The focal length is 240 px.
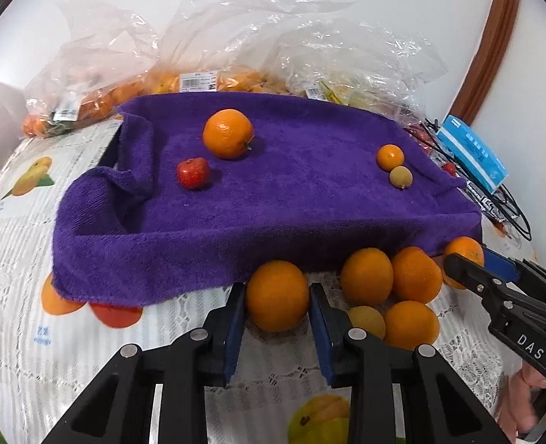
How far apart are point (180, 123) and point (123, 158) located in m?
0.089

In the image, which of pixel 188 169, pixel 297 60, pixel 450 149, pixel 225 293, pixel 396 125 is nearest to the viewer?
pixel 225 293

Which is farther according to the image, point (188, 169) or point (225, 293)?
point (188, 169)

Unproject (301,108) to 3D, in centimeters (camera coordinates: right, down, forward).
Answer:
(3.5, -14.0, 26.5)

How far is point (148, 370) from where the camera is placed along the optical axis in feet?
0.196

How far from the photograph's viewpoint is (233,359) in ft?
0.240

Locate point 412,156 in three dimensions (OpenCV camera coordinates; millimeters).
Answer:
(170, -82, 245)

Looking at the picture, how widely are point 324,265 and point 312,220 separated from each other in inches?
1.68

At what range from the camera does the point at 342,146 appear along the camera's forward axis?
258 millimetres

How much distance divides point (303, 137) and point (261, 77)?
0.426 feet

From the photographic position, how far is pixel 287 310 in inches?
3.99

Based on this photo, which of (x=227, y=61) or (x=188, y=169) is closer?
(x=188, y=169)

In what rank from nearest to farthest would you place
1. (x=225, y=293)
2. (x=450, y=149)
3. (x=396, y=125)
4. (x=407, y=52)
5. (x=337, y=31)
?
1. (x=225, y=293)
2. (x=407, y=52)
3. (x=337, y=31)
4. (x=396, y=125)
5. (x=450, y=149)

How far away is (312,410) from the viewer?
87 millimetres

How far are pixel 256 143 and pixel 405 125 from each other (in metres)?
0.227

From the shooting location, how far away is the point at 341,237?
12.3 cm

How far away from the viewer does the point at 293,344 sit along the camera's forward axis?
111 mm

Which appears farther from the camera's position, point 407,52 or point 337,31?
point 337,31

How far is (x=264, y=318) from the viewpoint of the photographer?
0.102m

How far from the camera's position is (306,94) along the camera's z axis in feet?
0.945

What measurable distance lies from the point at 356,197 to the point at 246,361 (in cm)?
15.6

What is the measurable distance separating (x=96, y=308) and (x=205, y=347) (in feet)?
0.270

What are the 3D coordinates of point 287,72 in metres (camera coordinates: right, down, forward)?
(0.019, -0.196, 0.265)
